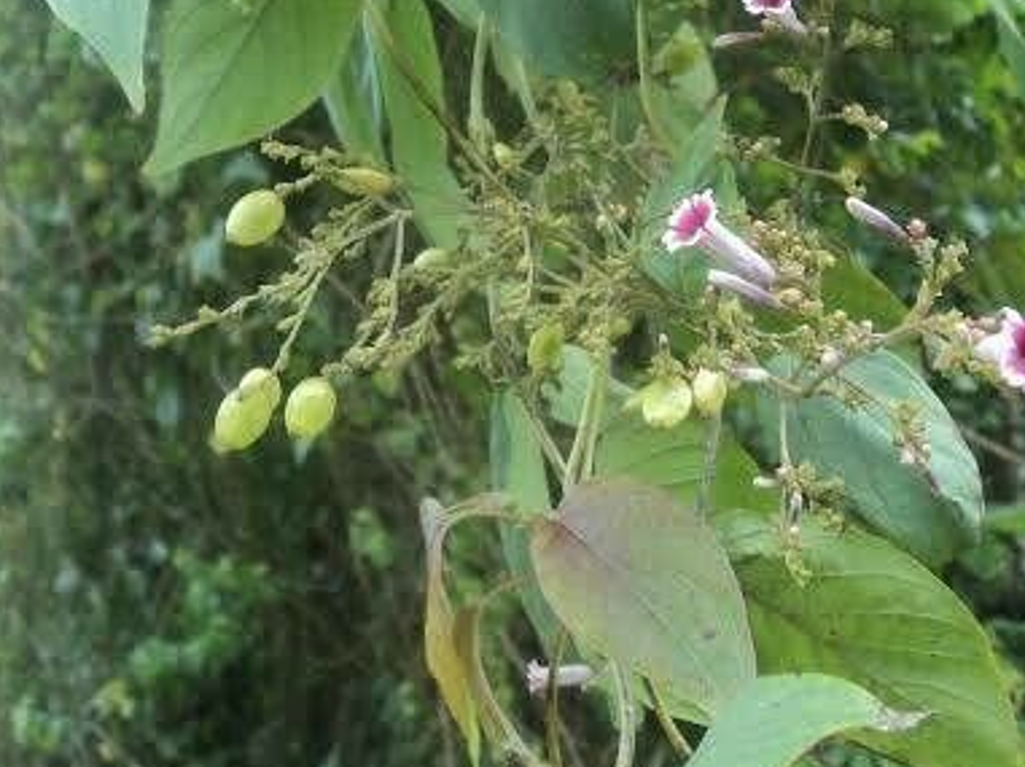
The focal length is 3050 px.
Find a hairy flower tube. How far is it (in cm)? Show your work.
Location: (714, 240)
Endpoints: (673, 208), (773, 281)
Size in the image = √((773 − 673)² + (281 − 208)²) = 124 px
Actual size ≈ 1.4 cm
Distance from the camera = focal length × actual size ÷ size in the image = 3050 × 1.4 ÷ 124 = 34.4 cm
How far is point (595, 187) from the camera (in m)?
0.386
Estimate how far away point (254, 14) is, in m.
0.445
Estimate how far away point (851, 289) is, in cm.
39.9
